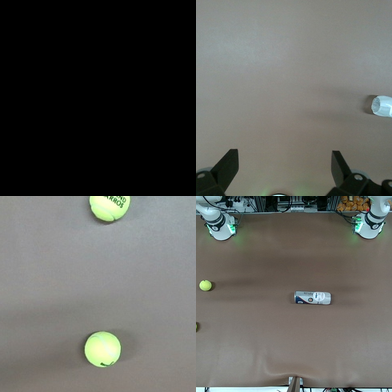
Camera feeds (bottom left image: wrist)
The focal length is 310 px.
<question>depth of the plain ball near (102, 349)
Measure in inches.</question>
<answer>22.1 inches</answer>
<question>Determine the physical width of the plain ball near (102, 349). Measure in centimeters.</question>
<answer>6.8 centimeters</answer>
